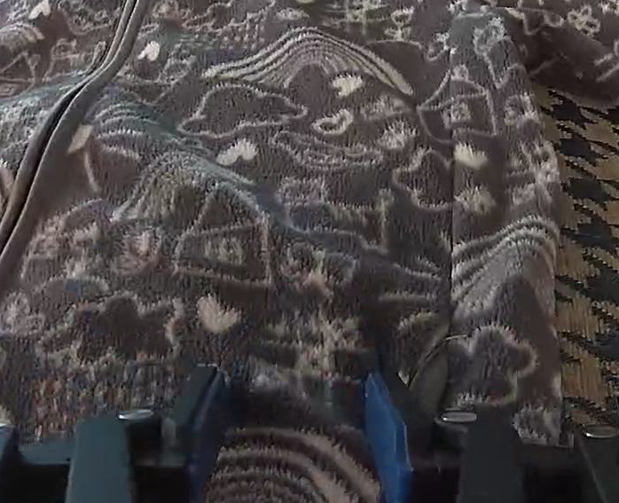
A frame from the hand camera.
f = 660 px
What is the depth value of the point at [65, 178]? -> That's 22.7 centimetres.
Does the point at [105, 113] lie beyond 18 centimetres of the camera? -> yep
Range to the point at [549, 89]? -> 26.3 centimetres, roughly.
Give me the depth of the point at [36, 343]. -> About 18.3 centimetres from the camera.
